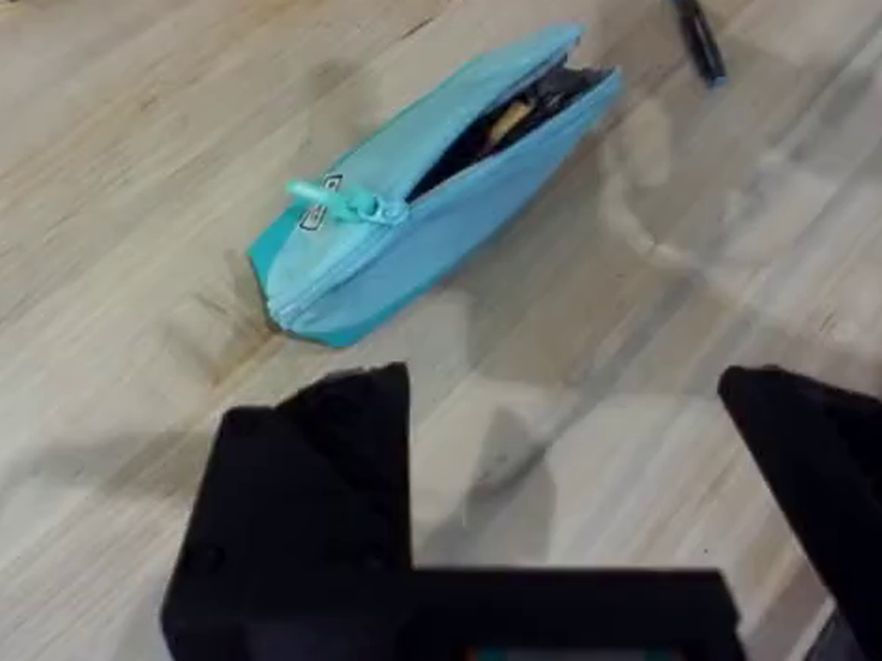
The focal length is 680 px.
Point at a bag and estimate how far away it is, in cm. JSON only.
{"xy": [420, 193], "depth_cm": 32.1}
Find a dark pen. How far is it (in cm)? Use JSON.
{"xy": [693, 25], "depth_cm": 49.0}
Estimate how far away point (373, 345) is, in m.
0.387
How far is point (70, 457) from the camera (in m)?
0.335
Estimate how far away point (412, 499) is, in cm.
37.4
